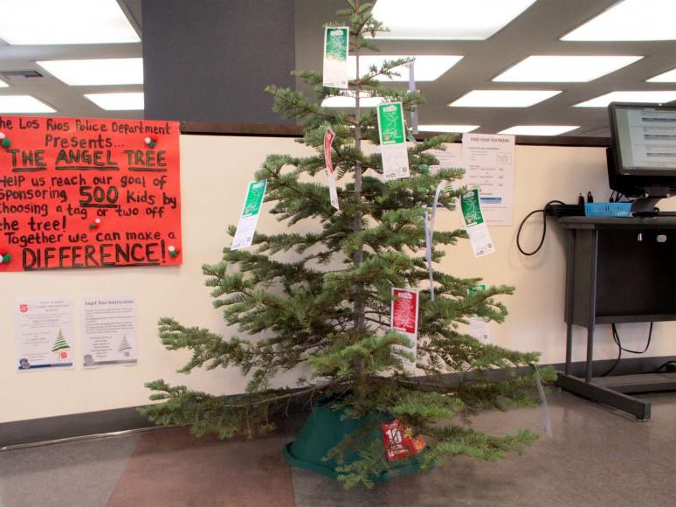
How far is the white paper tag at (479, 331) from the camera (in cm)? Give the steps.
Edge pixels: (480, 317), (480, 342)
True span ≈ 9.7 cm
Apparent span = 342 - 317 = 25 px
Focal length ≈ 490 px
Depth = focal length * true span / apparent span = 490 * 9.7 / 25 = 190.1 cm
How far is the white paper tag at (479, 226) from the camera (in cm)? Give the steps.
Edge pixels: (467, 190), (485, 255)
True span ≈ 16.7 cm
Apparent span = sqrt((485 - 467)^2 + (255 - 190)^2) = 67 px
Depth = focal length * true span / apparent span = 490 * 16.7 / 67 = 122.1 cm
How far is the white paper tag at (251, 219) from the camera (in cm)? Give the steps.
Edge pixels: (259, 180), (240, 249)
True span ≈ 16.9 cm
Apparent span = sqrt((259 - 240)^2 + (249 - 180)^2) = 72 px
Depth = focal length * true span / apparent span = 490 * 16.9 / 72 = 115.0 cm
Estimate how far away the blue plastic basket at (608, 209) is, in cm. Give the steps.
Edge pixels: (584, 209), (631, 209)
True span ≈ 18.6 cm
Apparent span = 631 - 584 = 47 px
Depth = focal length * true span / apparent span = 490 * 18.6 / 47 = 193.9 cm
